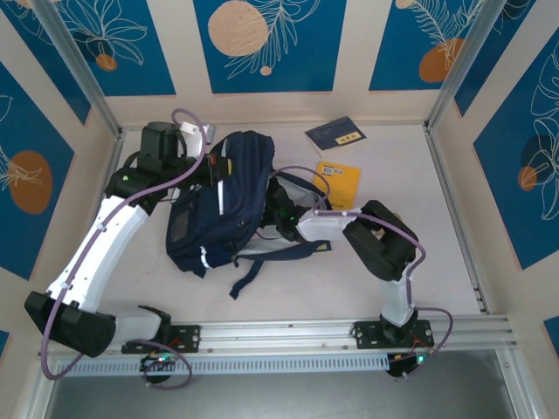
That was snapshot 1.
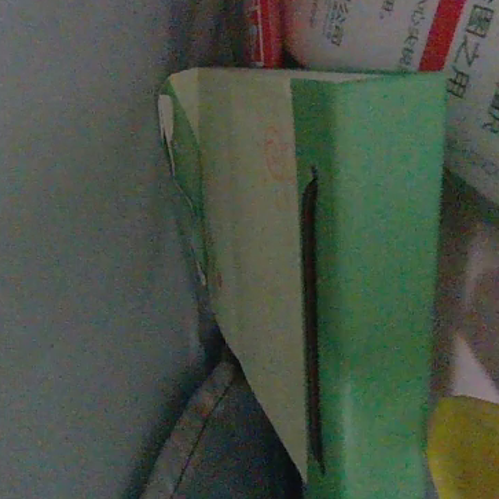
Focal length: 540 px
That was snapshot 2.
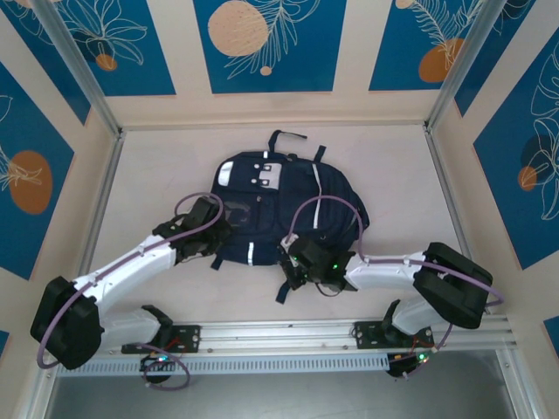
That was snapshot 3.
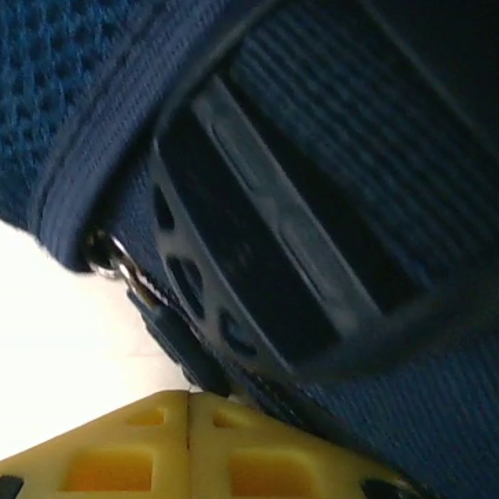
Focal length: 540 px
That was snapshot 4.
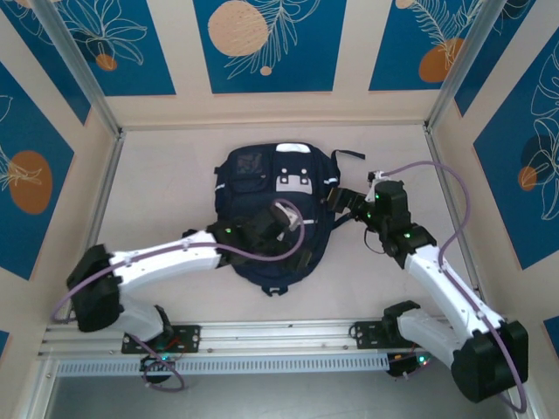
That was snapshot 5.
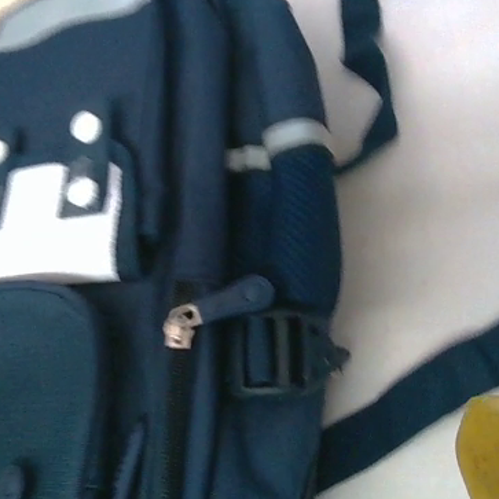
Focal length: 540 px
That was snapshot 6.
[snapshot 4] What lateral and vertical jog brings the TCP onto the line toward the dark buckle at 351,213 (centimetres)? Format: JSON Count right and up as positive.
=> {"right_cm": 1.5, "up_cm": 5.1}
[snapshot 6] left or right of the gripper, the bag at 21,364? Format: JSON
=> {"answer": "left"}
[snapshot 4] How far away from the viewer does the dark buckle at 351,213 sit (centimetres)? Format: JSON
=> {"answer_cm": 5.0}
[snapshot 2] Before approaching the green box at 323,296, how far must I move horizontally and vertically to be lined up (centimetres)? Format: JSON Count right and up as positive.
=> {"right_cm": 2.3, "up_cm": 1.8}
